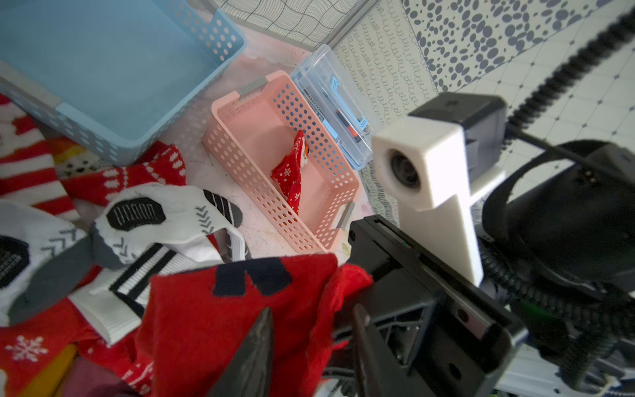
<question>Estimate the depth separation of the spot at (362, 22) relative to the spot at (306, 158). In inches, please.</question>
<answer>About 6.7 inches.</answer>
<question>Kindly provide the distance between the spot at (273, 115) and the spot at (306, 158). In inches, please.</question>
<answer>About 4.7 inches.</answer>
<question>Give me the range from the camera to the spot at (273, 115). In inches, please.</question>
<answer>About 19.8 inches.</answer>
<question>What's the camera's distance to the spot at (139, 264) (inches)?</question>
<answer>About 9.5 inches.</answer>
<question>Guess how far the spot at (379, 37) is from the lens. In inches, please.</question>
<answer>About 25.7 inches.</answer>
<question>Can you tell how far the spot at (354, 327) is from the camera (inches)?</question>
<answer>About 3.4 inches.</answer>
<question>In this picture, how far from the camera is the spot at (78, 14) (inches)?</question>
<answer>About 11.9 inches.</answer>
